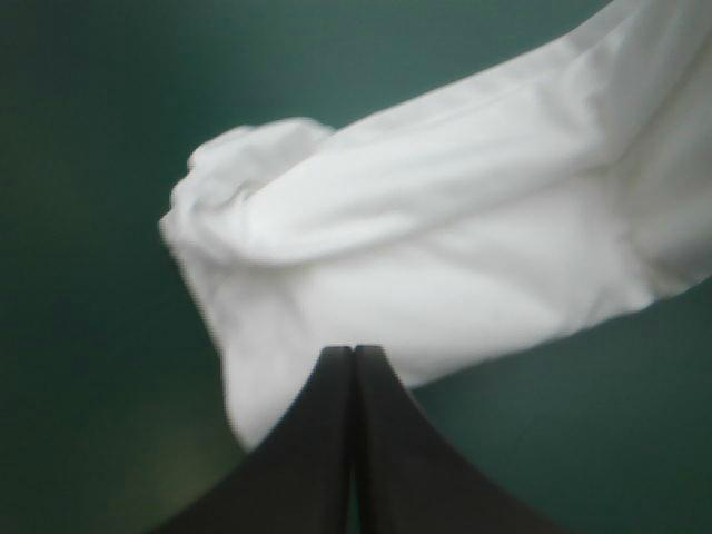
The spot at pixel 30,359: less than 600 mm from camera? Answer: Yes.
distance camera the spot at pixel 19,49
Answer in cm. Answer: Looks like 33.2 cm.
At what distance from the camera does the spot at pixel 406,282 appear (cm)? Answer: Looks like 29.0 cm.
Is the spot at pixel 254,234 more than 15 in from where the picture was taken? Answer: No.
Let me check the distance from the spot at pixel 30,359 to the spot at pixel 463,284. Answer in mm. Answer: Straight line: 243 mm.
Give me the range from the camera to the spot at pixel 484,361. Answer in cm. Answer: Close to 29.0 cm.
